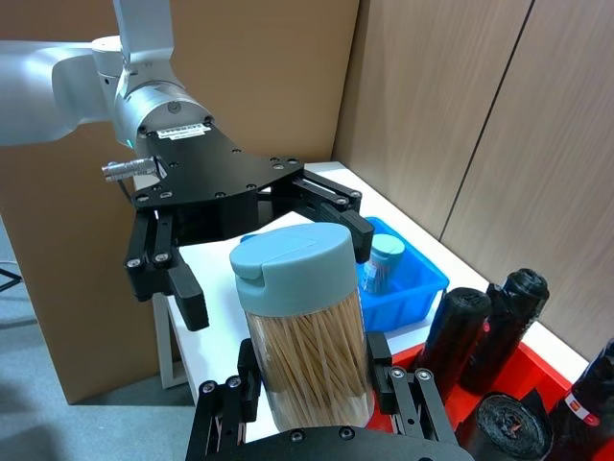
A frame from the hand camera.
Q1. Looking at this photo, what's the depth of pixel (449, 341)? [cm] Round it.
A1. 33

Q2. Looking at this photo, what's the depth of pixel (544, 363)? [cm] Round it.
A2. 40

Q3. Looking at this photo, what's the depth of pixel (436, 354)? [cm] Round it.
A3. 34

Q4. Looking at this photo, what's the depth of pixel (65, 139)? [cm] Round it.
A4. 65

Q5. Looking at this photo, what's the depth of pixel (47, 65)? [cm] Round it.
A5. 30

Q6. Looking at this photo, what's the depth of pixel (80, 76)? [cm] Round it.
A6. 32

